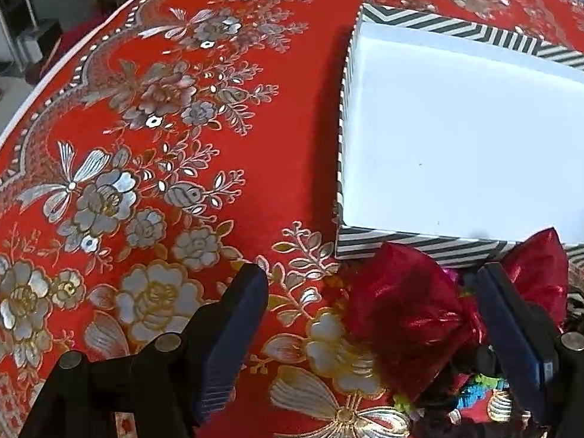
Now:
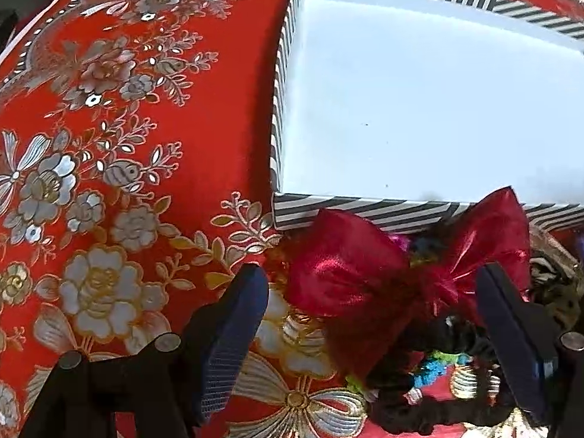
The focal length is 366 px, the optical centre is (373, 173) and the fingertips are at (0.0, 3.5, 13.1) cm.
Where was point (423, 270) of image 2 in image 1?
[470, 301]
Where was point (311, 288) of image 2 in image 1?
[367, 314]
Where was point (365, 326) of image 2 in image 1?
[415, 351]
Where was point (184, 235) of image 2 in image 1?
[245, 258]
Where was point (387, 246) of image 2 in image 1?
[441, 279]
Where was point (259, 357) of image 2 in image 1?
[312, 375]
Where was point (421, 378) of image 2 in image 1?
[462, 400]
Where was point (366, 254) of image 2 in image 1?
[421, 285]
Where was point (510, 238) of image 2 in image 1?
[550, 275]
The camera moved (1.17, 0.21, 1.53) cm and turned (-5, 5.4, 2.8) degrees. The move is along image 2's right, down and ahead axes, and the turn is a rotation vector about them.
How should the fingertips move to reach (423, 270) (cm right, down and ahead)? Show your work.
Match in image 1: (470, 301)
Lens distortion: too large to triangulate
Depth ≈ 14.1 cm
Right of the camera = (x − centre x) × depth / focal length = (423 − 373) × 14.1 / 366 = 1.9 cm
Down from the camera = (y − centre y) × depth / focal length = (270 − 173) × 14.1 / 366 = 3.7 cm
Offset = (right, down, depth) − fingertips = (1.9, 3.7, 14.1) − (0.0, 3.5, 13.1) = (1.9, 0.2, 1.0) cm
Between the fingers? maybe
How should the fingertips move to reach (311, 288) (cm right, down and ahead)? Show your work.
Match in image 1: (367, 314)
Lens distortion: too large to triangulate
Depth ≈ 14.0 cm
Right of the camera ≈ -2.5 cm
Down from the camera ≈ 4.6 cm
Offset = (right, down, depth) − fingertips = (-2.5, 4.6, 14.0) − (0.0, 3.5, 13.1) = (-2.5, 1.1, 0.9) cm
Between the fingers? maybe
